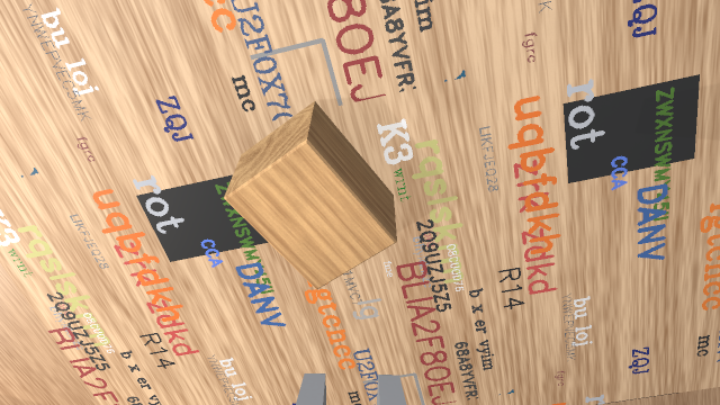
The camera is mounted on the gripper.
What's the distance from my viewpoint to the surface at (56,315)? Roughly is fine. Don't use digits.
thirty-five centimetres

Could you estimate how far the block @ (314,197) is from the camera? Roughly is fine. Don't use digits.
twenty-five centimetres

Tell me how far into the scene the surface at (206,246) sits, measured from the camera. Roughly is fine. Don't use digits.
thirty-two centimetres

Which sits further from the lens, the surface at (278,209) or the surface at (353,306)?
the surface at (353,306)

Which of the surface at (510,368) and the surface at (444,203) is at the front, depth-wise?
the surface at (444,203)

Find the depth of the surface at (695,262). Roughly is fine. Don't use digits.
thirty-two centimetres

